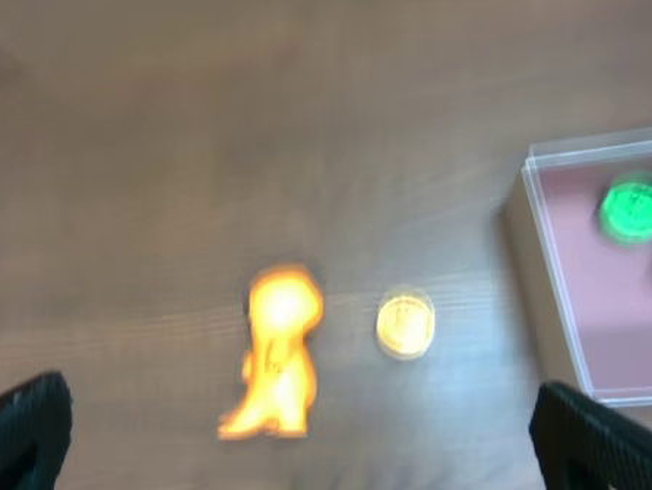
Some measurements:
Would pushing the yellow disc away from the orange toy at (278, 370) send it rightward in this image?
yes

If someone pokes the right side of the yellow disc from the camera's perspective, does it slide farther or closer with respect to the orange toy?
closer

